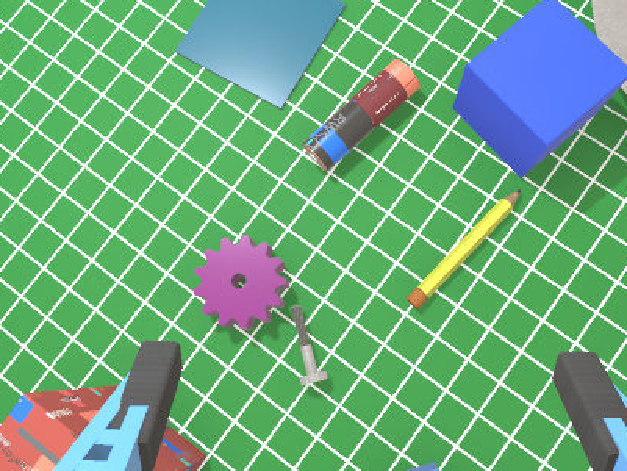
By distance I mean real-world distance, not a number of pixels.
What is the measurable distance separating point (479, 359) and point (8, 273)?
266 mm

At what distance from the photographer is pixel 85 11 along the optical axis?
0.398m

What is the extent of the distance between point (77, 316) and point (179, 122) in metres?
0.124

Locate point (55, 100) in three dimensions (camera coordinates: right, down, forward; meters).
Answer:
(-0.154, -0.080, 0.388)

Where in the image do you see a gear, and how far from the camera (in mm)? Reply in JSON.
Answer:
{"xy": [229, 277], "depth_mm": 340}

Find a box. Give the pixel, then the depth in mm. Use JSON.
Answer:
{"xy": [53, 432], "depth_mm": 253}

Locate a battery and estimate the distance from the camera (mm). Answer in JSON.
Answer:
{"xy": [361, 115], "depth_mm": 348}

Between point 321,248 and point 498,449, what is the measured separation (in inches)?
5.48

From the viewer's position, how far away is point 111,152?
0.379 meters

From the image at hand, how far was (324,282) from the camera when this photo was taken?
1.158ft

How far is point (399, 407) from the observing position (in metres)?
0.337

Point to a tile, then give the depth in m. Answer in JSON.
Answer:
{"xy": [260, 30], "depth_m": 0.383}

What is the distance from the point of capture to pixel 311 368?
0.335 meters

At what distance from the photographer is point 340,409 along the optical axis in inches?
13.36

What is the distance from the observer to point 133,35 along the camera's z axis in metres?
0.392

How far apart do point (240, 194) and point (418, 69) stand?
12.5 centimetres

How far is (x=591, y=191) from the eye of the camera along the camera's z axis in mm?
350

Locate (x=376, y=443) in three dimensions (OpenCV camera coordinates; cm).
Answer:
(3.3, 10.8, 33.4)

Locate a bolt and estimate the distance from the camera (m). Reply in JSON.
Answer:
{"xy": [307, 349], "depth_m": 0.337}

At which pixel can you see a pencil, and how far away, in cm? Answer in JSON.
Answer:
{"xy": [463, 251], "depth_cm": 34.2}
